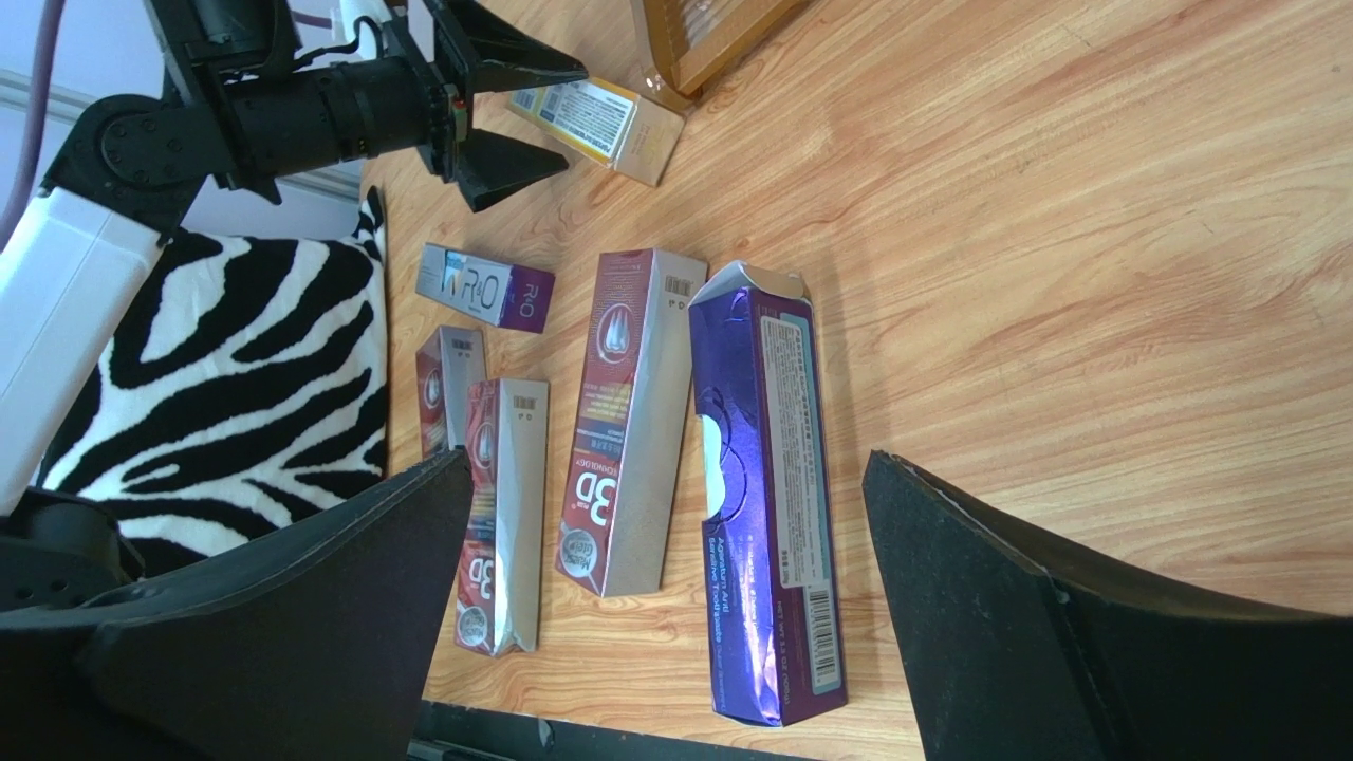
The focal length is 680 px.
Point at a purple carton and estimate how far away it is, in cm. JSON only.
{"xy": [777, 669], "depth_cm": 27.2}
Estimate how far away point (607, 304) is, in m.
0.403
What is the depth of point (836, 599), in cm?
30.6
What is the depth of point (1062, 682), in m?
0.073
